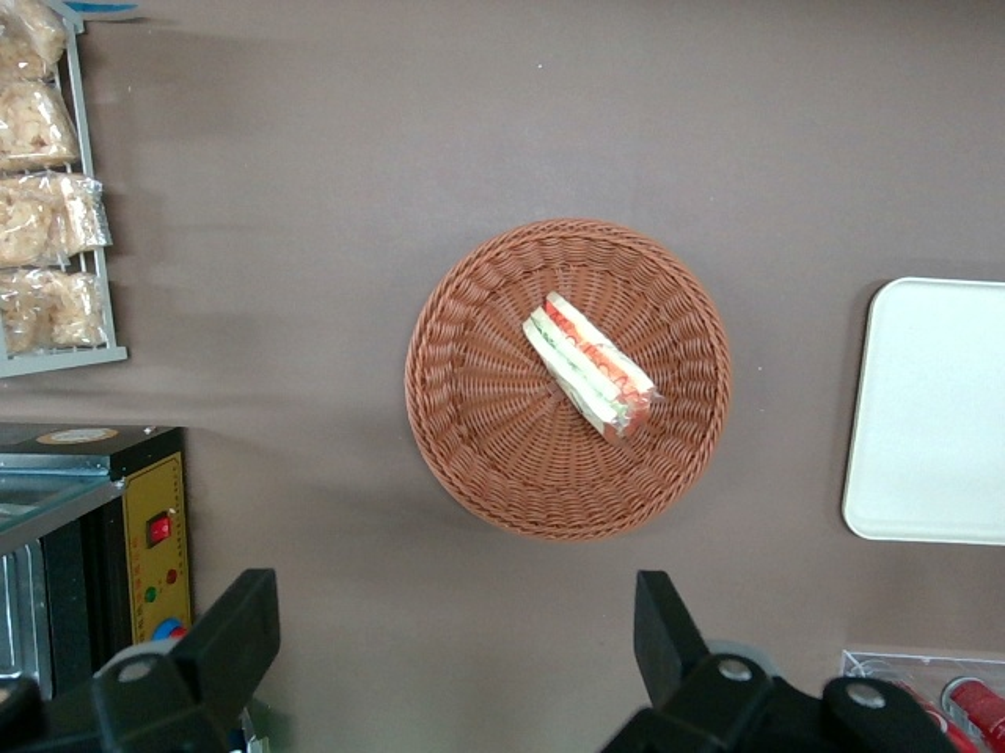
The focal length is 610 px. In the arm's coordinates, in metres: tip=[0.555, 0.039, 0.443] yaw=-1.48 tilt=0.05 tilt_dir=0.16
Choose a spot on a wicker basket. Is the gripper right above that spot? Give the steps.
Wicker basket: pixel (471, 408)
Spot straight below the gripper: (493, 388)
Error right in the image ≈ -0.022 m
Error up in the image ≈ -0.019 m
Image right, in the arm's axes = (cos(yaw), sin(yaw)) = (cos(-1.48), sin(-1.48)) = (0.091, -0.996)
Image up, in the arm's axes = (-sin(yaw), cos(yaw)) = (0.996, 0.091)
Move = error right × image right + error up × image up = -0.022 × (0.091, -0.996) + (-0.019) × (0.996, 0.091) = (-0.021, 0.020) m
New position = tip + move = (0.555, 0.039) + (-0.021, 0.020) = (0.534, 0.059) m
Distance to move = √((-0.021)² + 0.020²) = 0.029 m
Lined up (within 0.02 m)? 0.029 ≥ 0.02, so no
